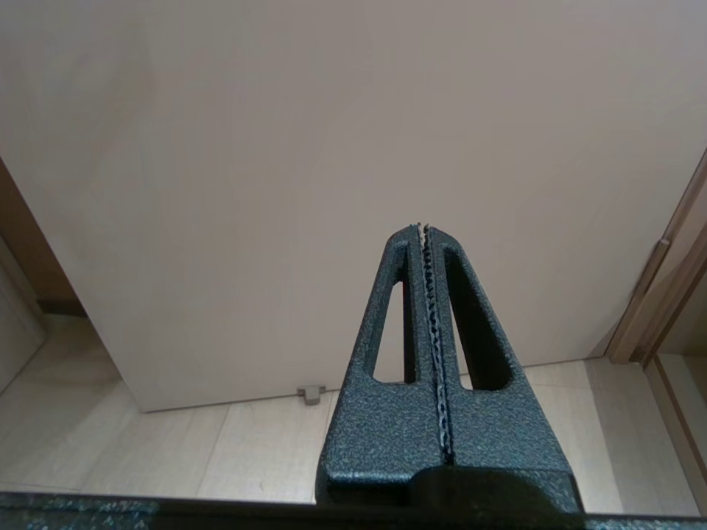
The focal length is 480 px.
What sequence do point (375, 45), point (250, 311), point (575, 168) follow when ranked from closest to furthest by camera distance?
point (375, 45)
point (575, 168)
point (250, 311)

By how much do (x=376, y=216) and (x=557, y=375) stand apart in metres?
0.512

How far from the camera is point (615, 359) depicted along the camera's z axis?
2.868 feet

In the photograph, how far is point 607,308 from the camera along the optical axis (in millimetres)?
800

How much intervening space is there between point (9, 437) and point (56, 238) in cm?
47.1

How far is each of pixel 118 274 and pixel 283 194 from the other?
0.259m

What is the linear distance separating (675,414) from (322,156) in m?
0.718

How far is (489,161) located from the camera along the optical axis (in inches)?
23.19

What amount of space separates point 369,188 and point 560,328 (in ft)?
1.522

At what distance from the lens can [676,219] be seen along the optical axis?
0.676m

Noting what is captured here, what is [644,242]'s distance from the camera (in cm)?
70.4

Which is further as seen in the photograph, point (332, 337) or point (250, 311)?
point (332, 337)

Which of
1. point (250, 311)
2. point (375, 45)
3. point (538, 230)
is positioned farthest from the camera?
point (250, 311)

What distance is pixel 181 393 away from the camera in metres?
0.843

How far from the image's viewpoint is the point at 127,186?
0.573 metres

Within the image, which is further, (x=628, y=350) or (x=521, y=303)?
(x=628, y=350)

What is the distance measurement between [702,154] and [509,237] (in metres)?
0.275

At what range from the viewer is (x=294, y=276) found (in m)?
0.690

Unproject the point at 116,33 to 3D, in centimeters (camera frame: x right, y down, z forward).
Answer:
(-23.3, -22.9, 47.3)

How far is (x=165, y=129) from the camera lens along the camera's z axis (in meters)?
0.536

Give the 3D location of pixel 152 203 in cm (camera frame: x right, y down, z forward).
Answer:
(-24.6, -7.6, 59.1)

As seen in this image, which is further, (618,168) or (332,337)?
(332,337)

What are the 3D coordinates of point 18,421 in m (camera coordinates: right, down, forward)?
(-0.600, 0.281, 0.863)
